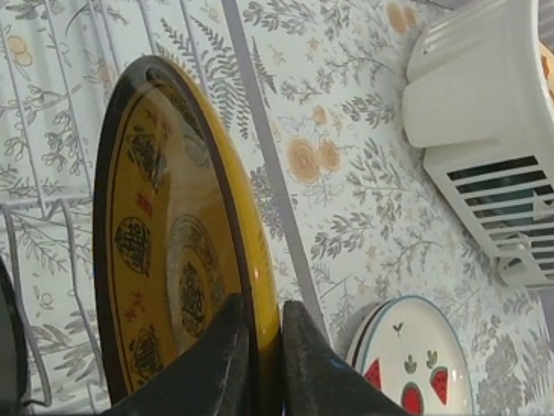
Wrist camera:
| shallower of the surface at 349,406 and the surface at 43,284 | the surface at 349,406 |
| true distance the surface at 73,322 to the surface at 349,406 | 27 cm |
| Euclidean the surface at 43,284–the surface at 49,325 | 2 cm |
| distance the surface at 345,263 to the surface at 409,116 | 20 cm |
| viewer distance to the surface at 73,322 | 32 cm |
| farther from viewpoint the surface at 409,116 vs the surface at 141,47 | the surface at 409,116 |
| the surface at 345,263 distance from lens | 53 cm |
